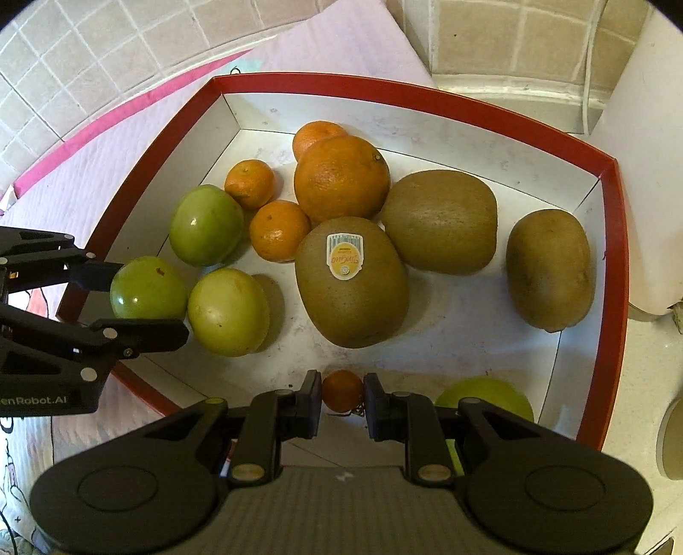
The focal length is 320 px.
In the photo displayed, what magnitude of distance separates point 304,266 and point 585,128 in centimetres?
32.7

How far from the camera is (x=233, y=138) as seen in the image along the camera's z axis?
0.843 ft

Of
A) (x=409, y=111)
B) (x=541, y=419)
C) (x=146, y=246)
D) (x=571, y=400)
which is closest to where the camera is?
(x=571, y=400)

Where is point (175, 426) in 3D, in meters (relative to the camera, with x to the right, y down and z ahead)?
(-0.047, 0.034, 0.075)

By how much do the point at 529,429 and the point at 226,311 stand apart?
0.477 feet

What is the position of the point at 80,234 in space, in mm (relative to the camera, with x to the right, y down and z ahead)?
(-299, -78, 263)

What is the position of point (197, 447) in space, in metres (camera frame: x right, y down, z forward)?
(-0.034, 0.034, 0.063)

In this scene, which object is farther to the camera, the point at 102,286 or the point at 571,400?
the point at 102,286

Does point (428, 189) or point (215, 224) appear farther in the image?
point (215, 224)

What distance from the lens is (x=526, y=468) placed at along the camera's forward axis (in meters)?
0.052

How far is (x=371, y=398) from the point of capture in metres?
0.108

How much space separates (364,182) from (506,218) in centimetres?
10.7

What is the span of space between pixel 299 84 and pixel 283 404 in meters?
0.211

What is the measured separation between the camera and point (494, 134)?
0.167m

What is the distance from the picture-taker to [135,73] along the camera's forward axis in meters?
0.283

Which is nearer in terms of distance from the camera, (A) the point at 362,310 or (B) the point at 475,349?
(A) the point at 362,310

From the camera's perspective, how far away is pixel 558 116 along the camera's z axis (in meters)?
0.228

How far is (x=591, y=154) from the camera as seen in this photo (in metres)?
0.137

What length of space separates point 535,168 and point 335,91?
0.147m

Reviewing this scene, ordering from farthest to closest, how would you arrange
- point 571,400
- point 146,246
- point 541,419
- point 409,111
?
point 146,246 → point 409,111 → point 541,419 → point 571,400

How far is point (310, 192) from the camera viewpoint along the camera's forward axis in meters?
0.172

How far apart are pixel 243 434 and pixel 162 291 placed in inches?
4.75

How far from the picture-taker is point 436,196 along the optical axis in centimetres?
15.5
